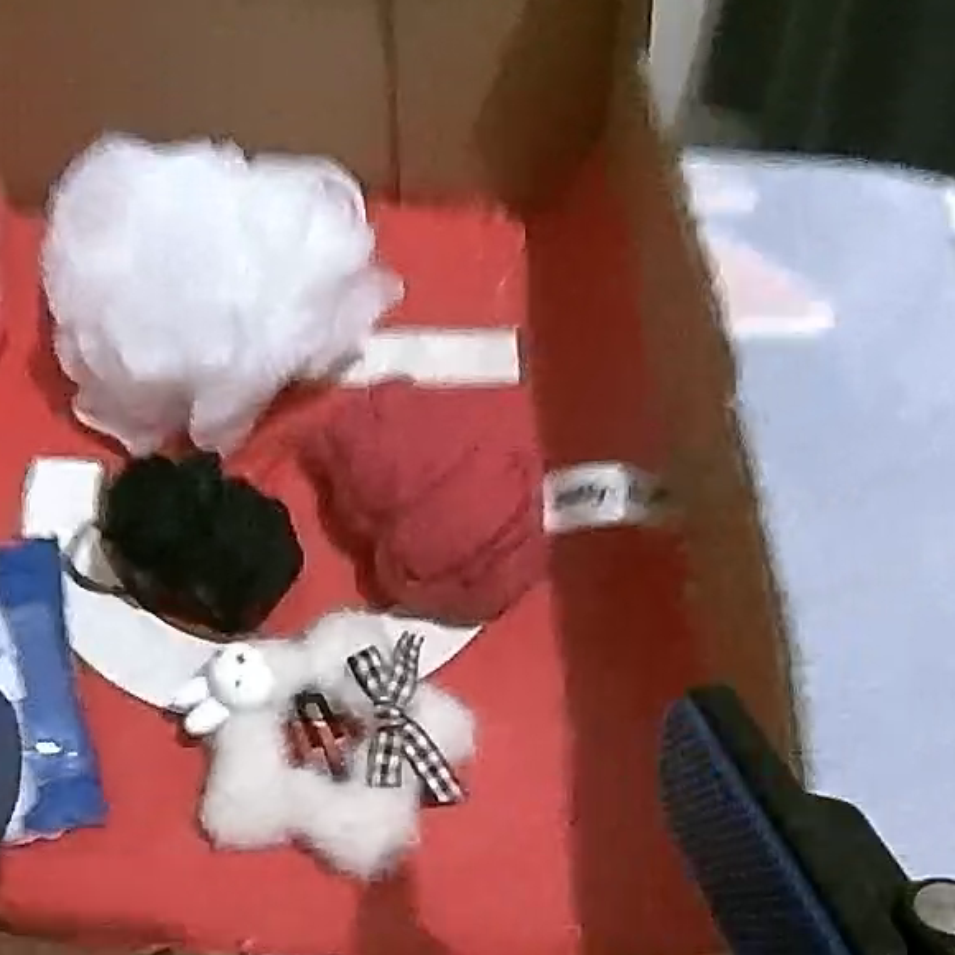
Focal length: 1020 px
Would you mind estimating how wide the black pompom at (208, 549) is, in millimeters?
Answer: 47 millimeters
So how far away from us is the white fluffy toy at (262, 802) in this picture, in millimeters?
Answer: 201 millimeters
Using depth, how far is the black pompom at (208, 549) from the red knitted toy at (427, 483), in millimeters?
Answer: 52 millimeters
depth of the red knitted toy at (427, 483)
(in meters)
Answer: 0.230 meters
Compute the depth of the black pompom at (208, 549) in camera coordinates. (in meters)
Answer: 0.229 meters
